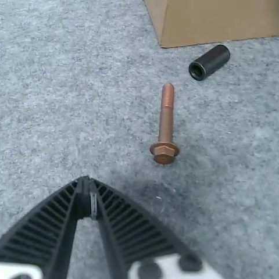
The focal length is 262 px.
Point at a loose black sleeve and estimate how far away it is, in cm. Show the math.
Position in the image: (209, 62)
Edges: (203, 54), (215, 71)
Apparent size = sqrt((215 - 203)^2 + (71 - 54)^2) = 21 px
Physical size: about 1.8 cm
Distance = focal length * physical size / apparent size = 262 * 1.8 / 21 = 22.5 cm
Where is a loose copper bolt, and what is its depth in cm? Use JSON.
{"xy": [166, 125], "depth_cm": 20.1}
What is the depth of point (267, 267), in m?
0.16
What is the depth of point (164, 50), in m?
0.26
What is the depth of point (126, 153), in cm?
20.2
